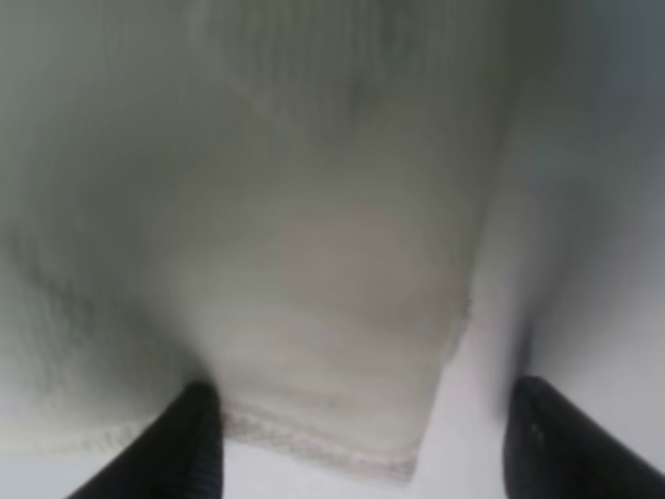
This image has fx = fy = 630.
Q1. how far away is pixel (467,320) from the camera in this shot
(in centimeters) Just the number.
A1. 10.6

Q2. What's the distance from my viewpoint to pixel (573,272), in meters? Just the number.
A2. 0.100

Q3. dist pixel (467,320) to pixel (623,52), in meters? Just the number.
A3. 0.046

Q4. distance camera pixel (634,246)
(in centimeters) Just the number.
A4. 9.8

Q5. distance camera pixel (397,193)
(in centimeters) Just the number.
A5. 9.6

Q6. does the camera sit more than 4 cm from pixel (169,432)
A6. Yes.

